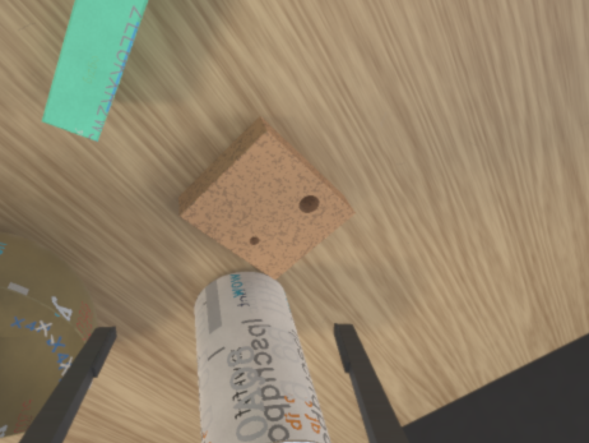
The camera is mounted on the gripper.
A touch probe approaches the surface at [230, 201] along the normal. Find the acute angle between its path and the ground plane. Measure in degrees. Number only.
90
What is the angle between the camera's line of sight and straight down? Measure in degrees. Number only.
39
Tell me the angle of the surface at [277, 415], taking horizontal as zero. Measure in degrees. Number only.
90
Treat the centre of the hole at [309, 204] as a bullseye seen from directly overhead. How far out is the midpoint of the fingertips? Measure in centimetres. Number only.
6
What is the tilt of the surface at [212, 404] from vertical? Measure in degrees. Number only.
0
